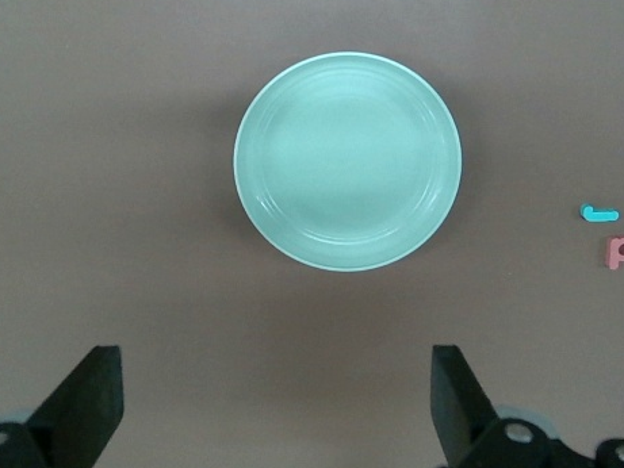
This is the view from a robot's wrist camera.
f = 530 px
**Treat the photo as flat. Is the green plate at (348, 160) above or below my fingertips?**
above

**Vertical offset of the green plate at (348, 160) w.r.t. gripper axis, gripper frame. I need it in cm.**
up 3.3 cm

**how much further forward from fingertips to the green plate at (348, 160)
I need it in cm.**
approximately 31.8 cm

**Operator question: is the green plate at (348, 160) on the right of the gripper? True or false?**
true

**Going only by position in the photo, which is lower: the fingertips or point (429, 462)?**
point (429, 462)

